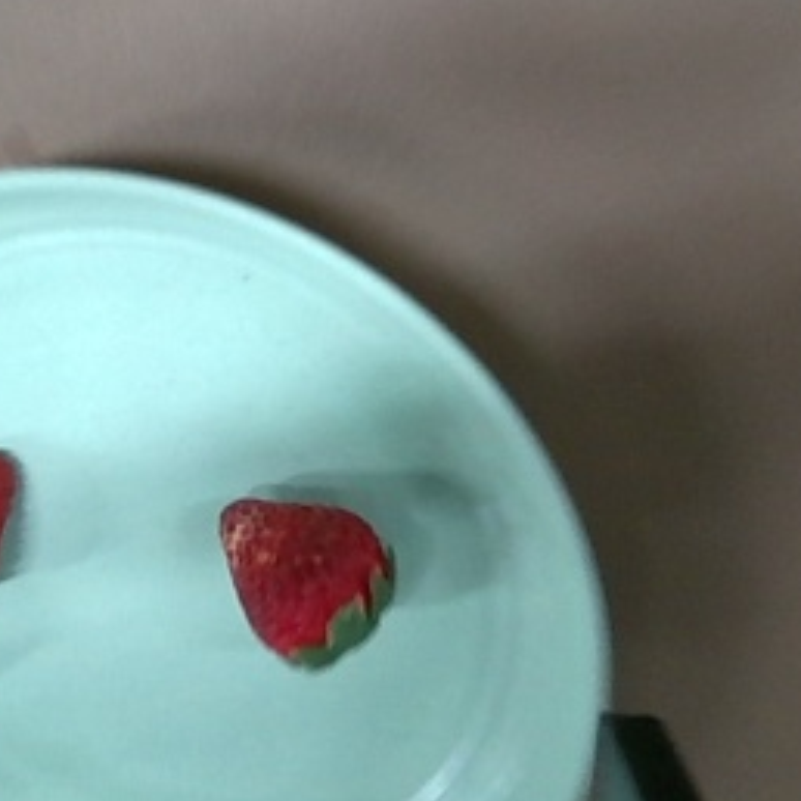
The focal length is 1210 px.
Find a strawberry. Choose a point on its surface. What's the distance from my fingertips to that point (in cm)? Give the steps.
Where the fingertips would meet: pixel (285, 751), depth ≈ 16.4 cm
Strawberry: pixel (312, 569), depth ≈ 22.6 cm
Forward = object depth − fingertip depth = 22.6 − 16.4 = 6.2 cm
Right of the fingertips ≈ 0.1 cm
Down from the fingertips ≈ -1.1 cm
Straight-line distance = √(forward² + right² + down²) = √(6.2² + 0.1² + (-1.1)²) = 6.3 cm
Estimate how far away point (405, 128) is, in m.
0.23
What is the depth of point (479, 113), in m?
0.23
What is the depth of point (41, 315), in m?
0.24
